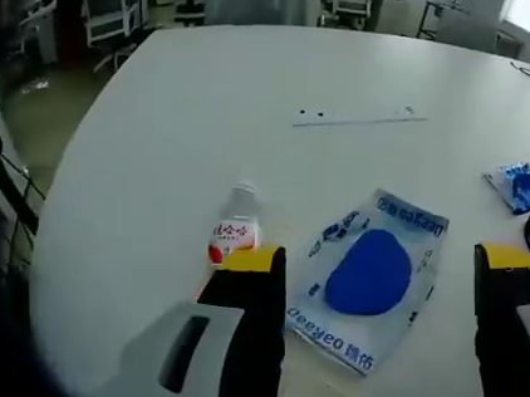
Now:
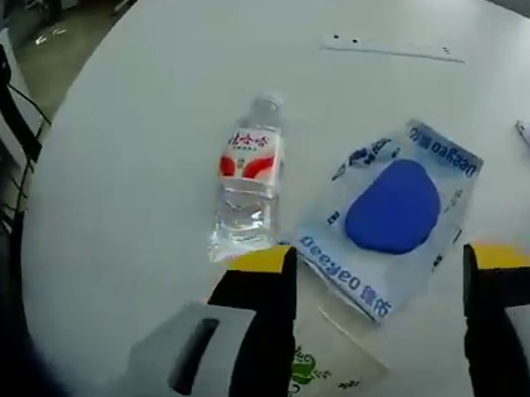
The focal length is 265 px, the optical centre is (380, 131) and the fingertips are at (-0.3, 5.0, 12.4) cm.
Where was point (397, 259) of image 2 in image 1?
[376, 319]
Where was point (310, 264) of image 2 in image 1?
[298, 331]
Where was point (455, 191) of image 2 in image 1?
[425, 252]
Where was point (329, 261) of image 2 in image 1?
[314, 327]
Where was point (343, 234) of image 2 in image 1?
[324, 303]
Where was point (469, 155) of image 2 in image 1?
[434, 217]
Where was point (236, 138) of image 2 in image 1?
[220, 229]
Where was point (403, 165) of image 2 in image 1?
[374, 234]
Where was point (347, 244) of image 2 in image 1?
[328, 311]
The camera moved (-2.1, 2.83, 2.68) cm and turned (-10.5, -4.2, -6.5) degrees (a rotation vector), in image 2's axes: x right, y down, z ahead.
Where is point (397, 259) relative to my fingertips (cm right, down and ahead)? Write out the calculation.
In image 1: (376, 319)
Lens distortion: too large to triangulate
Depth by eye ≈ 21.0 cm
Right of the camera ≈ 1.5 cm
Down from the camera ≈ 11.1 cm
Offset = (right, down, depth) − fingertips = (1.5, 11.1, 21.0) − (-0.3, 5.0, 12.4) = (1.8, 6.1, 8.6) cm
If I closed now, would that point be between the fingertips? no
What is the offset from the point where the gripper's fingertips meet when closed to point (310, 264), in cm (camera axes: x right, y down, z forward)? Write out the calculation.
In image 1: (298, 331)
Lens distortion: too large to triangulate
Depth by eye ≈ 16.8 cm
Right of the camera ≈ -5.0 cm
Down from the camera ≈ 9.5 cm
Offset = (right, down, depth) − fingertips = (-5.0, 9.5, 16.8) − (-0.3, 5.0, 12.4) = (-4.7, 4.5, 4.4) cm
If I closed now, would that point be between the fingertips? no
